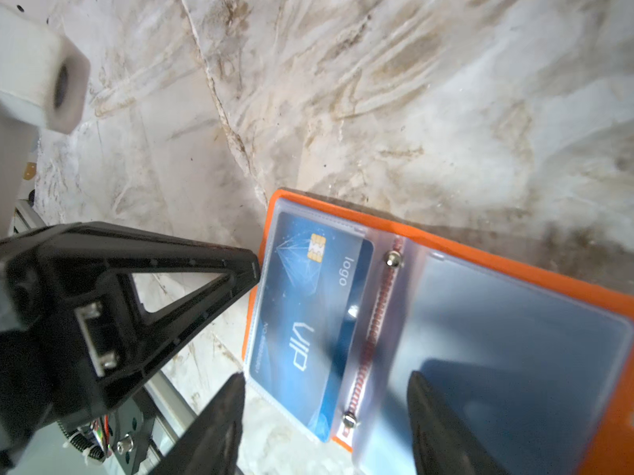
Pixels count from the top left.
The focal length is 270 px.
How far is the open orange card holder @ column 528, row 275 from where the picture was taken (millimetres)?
83 mm.
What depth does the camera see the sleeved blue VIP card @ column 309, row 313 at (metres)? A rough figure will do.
0.12 m.
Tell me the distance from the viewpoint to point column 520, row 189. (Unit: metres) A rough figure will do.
0.09 m.
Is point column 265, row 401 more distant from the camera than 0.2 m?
No.
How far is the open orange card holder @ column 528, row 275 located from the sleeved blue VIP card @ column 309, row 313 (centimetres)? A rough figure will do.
8 cm.
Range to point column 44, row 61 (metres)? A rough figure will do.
0.09 m.
